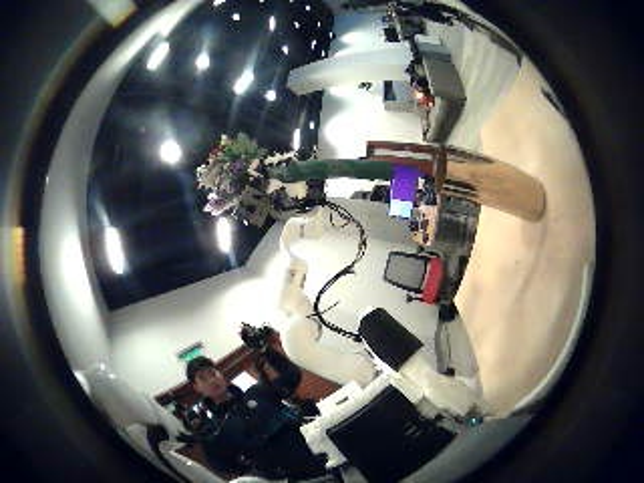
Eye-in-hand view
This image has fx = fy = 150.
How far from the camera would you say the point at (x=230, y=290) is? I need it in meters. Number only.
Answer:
2.24
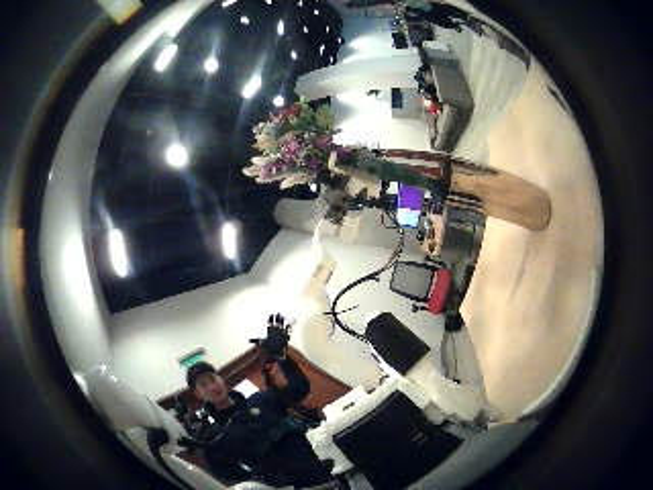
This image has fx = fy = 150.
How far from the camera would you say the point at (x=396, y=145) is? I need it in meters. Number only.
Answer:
3.08
